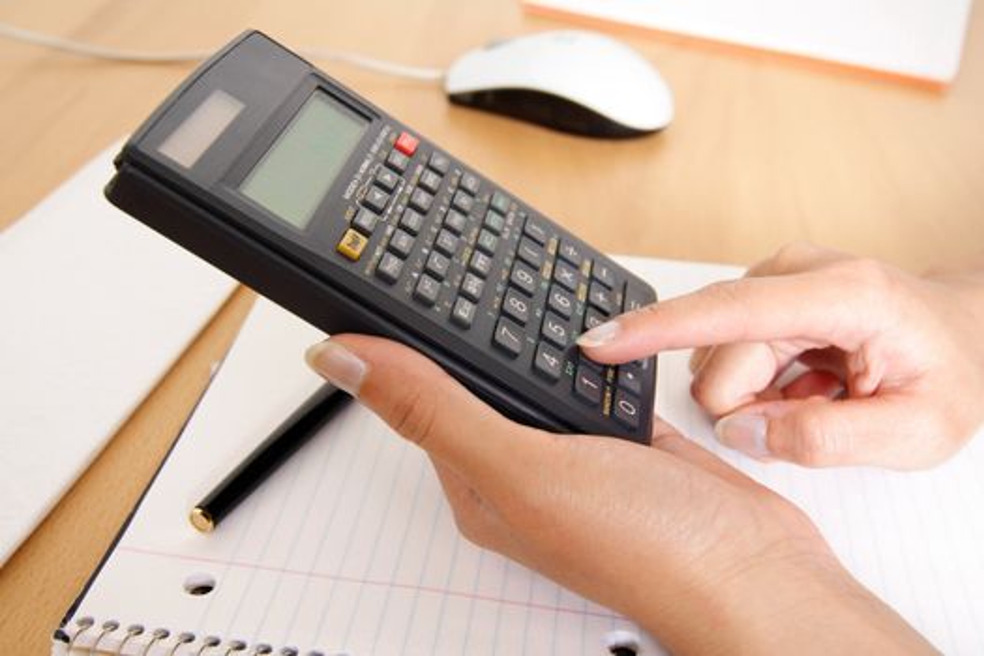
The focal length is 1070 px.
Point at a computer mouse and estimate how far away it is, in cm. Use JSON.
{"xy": [565, 83], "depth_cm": 42.4}
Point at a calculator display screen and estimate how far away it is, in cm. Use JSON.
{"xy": [304, 160], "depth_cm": 27.6}
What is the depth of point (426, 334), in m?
0.263
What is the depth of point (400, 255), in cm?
27.1
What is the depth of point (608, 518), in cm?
25.2
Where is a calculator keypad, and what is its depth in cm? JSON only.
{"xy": [493, 276], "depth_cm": 28.9}
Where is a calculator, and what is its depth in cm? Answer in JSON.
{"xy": [383, 238], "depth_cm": 27.1}
